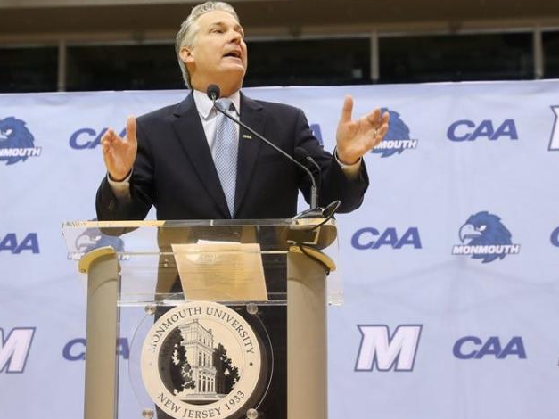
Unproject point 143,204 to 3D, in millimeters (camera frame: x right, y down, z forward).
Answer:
(-323, -12, 2446)

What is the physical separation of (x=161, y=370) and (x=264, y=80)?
1023cm

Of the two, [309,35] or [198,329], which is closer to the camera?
[198,329]

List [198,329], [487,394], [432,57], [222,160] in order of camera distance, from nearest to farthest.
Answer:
[198,329], [222,160], [487,394], [432,57]

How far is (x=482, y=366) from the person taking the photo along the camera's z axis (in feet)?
13.9

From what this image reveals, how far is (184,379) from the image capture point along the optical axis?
1852 millimetres

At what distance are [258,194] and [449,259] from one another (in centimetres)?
206

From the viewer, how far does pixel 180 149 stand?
2.48 metres

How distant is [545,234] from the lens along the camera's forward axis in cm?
433

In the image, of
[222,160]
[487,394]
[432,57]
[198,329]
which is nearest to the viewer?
[198,329]

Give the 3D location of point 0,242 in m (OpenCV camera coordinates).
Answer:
(-1.21, 0.14, 4.45)

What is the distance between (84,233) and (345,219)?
2489 mm

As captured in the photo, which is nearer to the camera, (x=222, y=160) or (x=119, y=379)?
(x=119, y=379)

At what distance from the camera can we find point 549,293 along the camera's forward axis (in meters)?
4.28

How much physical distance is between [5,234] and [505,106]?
2.21m

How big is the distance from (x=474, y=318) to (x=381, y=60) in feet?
26.3

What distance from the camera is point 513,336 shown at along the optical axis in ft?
14.0

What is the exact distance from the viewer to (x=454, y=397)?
4.24m

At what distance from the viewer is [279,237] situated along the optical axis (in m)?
1.93

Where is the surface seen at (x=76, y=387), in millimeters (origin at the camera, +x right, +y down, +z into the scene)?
(-851, 745, 4336)

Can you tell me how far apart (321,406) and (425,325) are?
246 cm

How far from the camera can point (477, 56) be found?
11.7 meters

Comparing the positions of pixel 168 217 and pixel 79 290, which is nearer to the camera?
pixel 168 217
